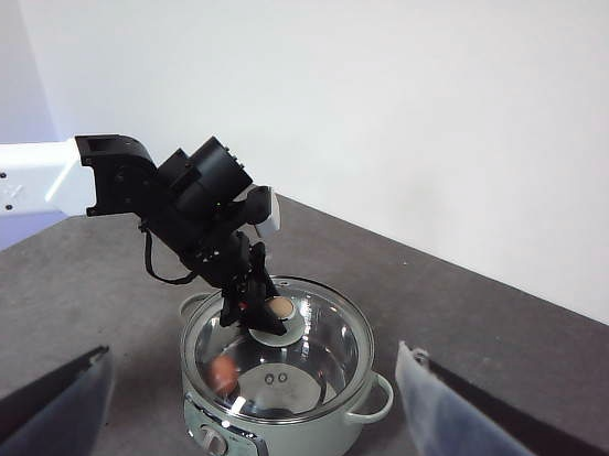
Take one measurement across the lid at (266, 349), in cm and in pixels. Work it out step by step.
Actual span ≈ 23.4 cm
Opposite edges: (182, 349), (372, 349)
Span in the image = 372 - 182 = 190 px
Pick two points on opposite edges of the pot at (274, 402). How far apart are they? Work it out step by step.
Actual span ≈ 23.0 cm
Opposite edges: (185, 400), (373, 356)
Span in the image = √((373 - 185)² + (400 - 356)²) = 193 px
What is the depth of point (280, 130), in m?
1.036
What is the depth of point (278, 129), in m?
1.040
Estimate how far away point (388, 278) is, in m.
0.910
